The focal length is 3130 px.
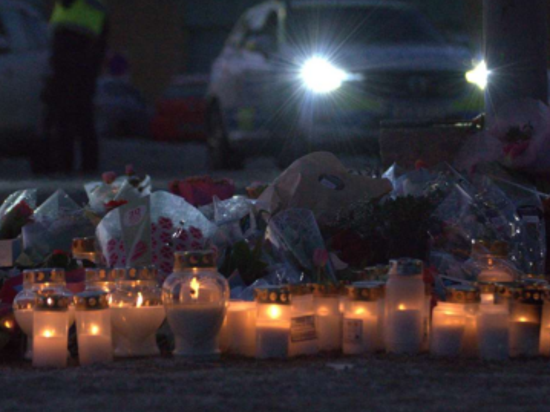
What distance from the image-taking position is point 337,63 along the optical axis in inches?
1184

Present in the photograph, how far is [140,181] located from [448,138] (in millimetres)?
1984

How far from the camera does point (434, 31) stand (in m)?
32.1

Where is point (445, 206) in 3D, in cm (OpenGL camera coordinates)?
(74, 0, -1356)

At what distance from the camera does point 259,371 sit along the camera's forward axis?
414 inches

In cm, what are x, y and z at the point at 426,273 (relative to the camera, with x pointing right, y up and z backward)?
(58, -26, -1206)

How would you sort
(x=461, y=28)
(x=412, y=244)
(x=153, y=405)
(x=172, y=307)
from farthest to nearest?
(x=461, y=28) → (x=412, y=244) → (x=172, y=307) → (x=153, y=405)

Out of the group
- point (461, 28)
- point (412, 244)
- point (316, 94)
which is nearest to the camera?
point (412, 244)

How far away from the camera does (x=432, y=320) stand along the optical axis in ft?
36.8

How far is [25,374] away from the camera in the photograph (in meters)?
10.5

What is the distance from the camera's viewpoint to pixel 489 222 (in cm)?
1319

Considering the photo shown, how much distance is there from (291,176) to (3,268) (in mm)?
1707

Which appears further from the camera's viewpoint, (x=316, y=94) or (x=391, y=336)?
(x=316, y=94)

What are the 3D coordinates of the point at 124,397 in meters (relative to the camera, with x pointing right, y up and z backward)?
(-0.45, -0.58, -9.49)

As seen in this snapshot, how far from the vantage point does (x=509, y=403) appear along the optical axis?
365 inches

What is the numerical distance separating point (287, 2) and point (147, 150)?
17766 mm

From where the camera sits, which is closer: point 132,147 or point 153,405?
point 153,405

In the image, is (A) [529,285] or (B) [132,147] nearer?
(A) [529,285]

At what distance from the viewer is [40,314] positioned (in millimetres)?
10772

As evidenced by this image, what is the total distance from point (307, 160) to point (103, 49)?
1875 centimetres

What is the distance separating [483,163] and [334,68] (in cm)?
1507

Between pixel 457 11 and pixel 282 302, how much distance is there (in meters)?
64.6

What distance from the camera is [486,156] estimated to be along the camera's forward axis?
15063 millimetres
